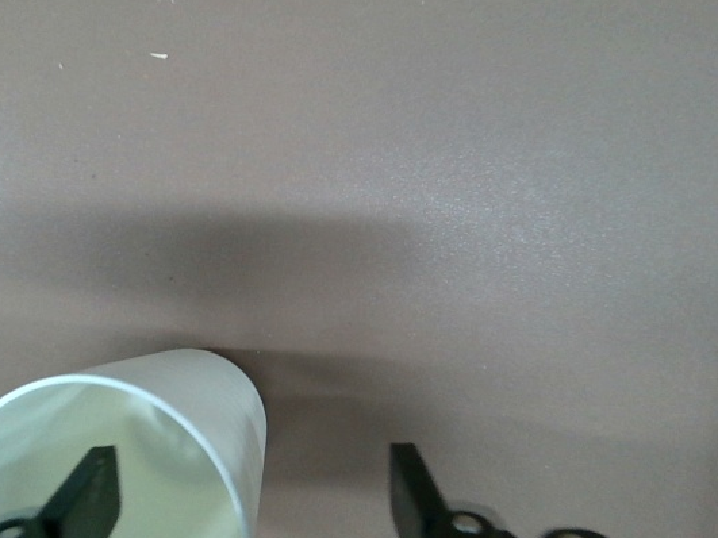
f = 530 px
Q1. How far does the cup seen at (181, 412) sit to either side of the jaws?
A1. 1.4 centimetres left.

